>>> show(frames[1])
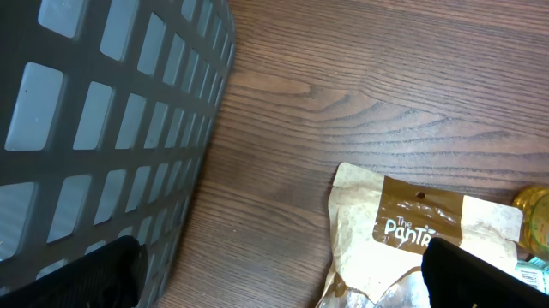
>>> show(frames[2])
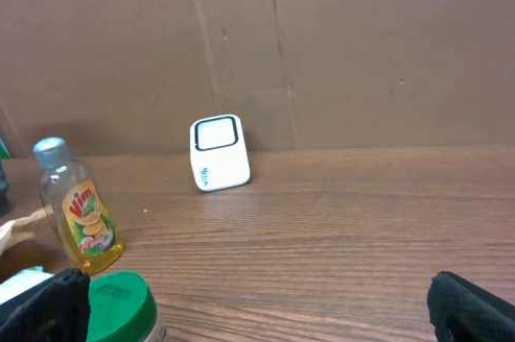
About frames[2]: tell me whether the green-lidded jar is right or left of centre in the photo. left
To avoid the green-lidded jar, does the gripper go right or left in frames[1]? left
